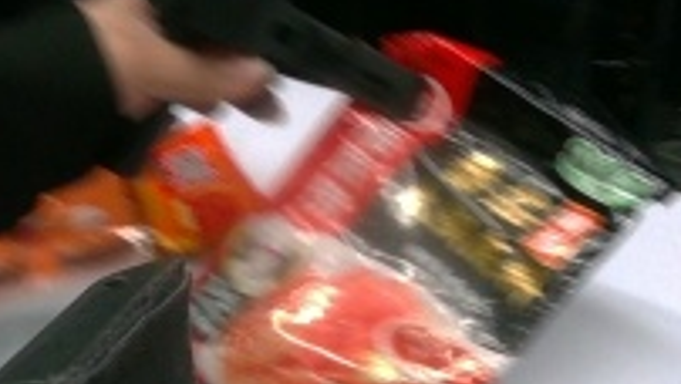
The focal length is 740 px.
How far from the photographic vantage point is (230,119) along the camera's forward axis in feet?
2.340

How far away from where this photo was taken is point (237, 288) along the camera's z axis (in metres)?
0.357

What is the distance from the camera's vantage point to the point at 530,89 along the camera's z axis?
0.334 metres

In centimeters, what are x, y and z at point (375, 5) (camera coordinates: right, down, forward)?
(8.2, -41.4, 169.2)

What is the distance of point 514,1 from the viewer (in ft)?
5.270

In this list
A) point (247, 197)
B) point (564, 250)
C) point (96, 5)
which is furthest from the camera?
point (247, 197)

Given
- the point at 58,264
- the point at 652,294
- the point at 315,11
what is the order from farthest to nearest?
the point at 315,11 → the point at 58,264 → the point at 652,294

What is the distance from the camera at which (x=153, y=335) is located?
0.083 metres

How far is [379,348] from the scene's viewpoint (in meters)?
0.305

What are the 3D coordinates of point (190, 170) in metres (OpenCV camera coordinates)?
(-0.118, -0.016, 0.595)

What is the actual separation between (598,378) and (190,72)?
247 mm

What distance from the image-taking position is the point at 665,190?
30.0cm

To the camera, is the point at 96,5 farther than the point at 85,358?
Yes

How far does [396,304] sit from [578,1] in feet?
4.693

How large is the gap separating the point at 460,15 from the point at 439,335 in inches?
54.60

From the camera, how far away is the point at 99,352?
0.073 metres

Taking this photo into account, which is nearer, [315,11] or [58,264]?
[58,264]

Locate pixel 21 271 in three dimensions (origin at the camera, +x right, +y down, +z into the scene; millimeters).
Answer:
(-201, 51, 471)

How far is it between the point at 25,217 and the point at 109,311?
0.282 m

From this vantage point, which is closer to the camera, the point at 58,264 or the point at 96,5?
the point at 96,5

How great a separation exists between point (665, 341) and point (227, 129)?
43.8 cm

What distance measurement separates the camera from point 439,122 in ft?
1.143

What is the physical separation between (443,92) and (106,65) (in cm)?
15.0
